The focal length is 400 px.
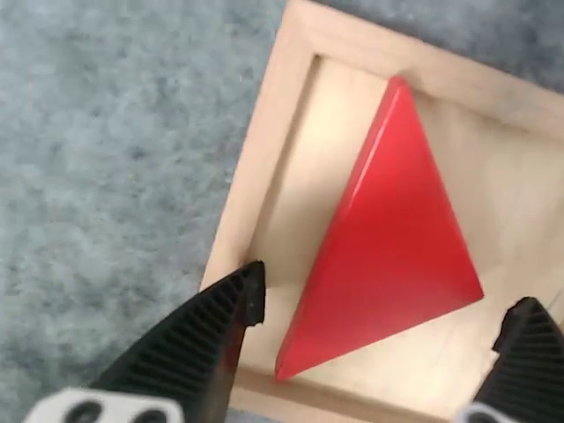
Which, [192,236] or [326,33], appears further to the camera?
[192,236]

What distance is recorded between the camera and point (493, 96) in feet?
0.346

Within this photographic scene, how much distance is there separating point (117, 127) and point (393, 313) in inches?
3.84

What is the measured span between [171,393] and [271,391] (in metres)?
0.067

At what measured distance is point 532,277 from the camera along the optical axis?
0.125 m

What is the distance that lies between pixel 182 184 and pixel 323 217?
43mm

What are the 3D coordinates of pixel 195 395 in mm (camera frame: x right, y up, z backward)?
(-19, -36, -79)

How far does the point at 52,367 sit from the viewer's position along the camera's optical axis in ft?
0.462

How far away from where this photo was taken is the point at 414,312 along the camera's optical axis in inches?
4.83

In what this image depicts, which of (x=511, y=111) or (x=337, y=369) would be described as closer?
(x=511, y=111)

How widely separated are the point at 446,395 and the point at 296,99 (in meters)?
0.116

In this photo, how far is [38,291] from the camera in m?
0.130

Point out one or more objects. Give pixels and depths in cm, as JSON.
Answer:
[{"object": "square wooden tray", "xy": [265, 176], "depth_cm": 11.3}, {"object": "red triangle", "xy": [397, 256], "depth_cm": 11.5}]

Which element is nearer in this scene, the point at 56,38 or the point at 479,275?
the point at 56,38

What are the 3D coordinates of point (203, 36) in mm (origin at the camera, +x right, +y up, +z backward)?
(-22, 45, -103)

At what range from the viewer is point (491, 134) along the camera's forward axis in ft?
0.359

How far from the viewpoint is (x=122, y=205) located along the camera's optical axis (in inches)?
4.66

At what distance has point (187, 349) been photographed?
0.089 m
